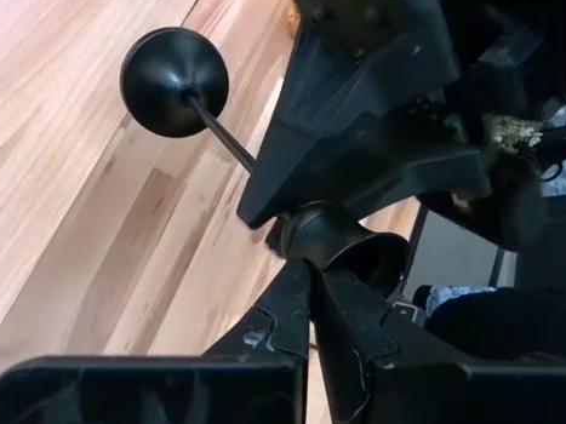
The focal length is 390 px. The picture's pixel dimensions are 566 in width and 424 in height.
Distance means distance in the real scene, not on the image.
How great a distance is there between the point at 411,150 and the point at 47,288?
38.1cm

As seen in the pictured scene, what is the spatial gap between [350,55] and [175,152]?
0.360m

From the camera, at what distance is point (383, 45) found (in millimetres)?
116

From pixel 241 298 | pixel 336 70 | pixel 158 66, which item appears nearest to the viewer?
pixel 336 70

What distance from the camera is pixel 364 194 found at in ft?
0.462

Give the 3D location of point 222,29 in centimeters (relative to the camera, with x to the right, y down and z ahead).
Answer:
(-7.8, -23.4, 50.2)

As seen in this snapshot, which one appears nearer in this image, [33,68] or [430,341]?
[430,341]

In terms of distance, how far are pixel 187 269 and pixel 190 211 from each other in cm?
6.9

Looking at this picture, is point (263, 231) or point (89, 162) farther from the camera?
point (263, 231)

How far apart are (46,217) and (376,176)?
0.744ft

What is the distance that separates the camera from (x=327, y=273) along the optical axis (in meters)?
0.095

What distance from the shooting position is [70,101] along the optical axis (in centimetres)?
27.1

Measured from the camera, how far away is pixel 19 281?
0.817ft

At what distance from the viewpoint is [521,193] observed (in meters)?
0.169

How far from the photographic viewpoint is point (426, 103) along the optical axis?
0.153 metres

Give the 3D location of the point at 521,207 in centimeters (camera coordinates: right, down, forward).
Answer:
(10.4, -0.2, 17.3)

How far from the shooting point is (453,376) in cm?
3.7

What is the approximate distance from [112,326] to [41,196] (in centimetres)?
20.3

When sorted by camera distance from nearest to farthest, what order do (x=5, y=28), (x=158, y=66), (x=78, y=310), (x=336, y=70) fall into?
1. (x=336, y=70)
2. (x=158, y=66)
3. (x=5, y=28)
4. (x=78, y=310)

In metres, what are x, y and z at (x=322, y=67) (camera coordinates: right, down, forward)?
(0.014, -0.050, 0.135)

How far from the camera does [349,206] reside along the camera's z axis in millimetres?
140

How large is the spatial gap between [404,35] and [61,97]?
9.74 inches

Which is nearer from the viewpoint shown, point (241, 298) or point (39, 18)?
point (39, 18)
